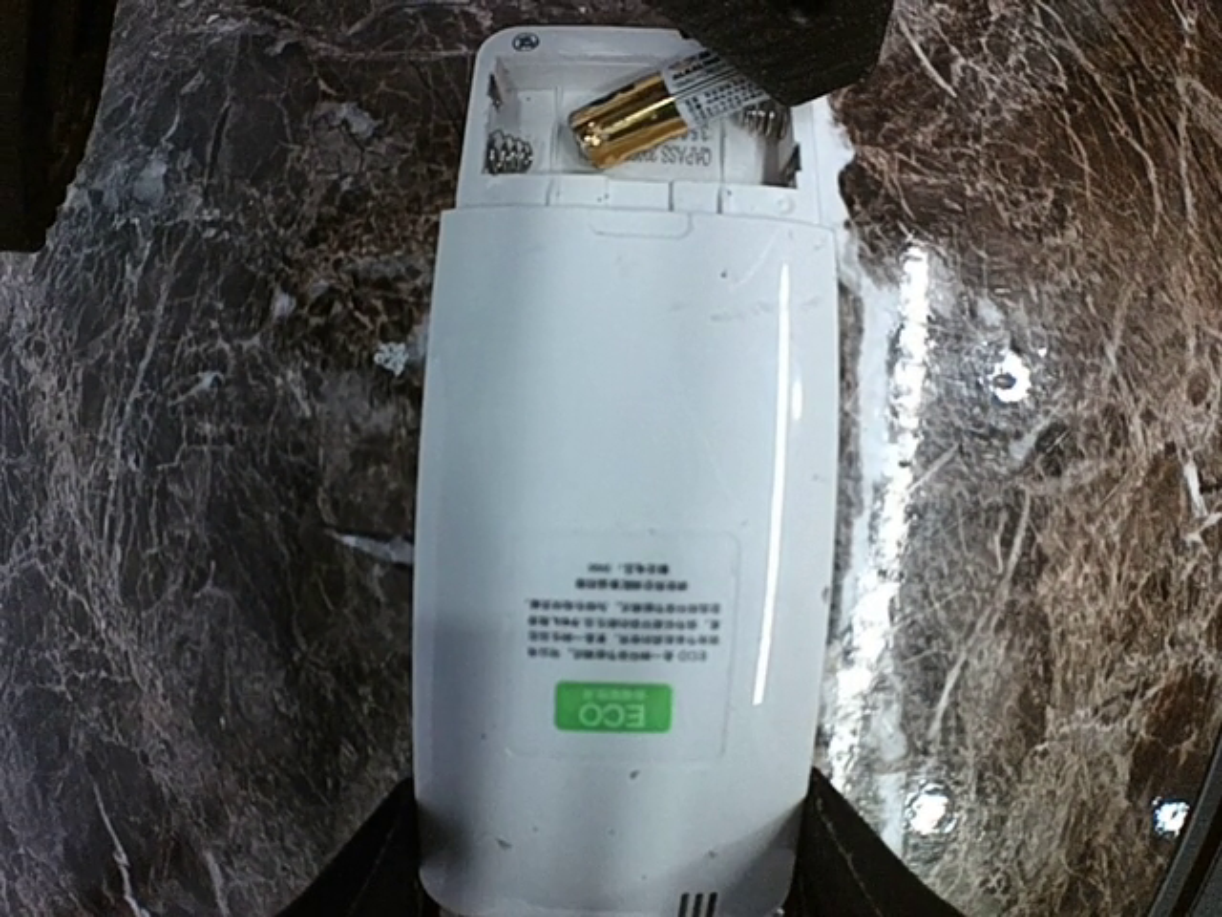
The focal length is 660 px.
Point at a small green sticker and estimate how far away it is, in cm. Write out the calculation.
Position in the image: (587, 707)
Edges: (556, 707), (670, 709)
Size in the image = sqrt((670 - 556)^2 + (709 - 707)^2) = 114 px
True size: about 1.5 cm
Depth = focal length * true size / size in the image = 660 * 1.5 / 114 = 8.7 cm
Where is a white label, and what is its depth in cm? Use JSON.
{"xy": [711, 90], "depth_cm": 8.3}
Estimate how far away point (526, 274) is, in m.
0.082
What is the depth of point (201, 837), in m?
0.105
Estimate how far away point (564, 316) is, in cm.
8.2
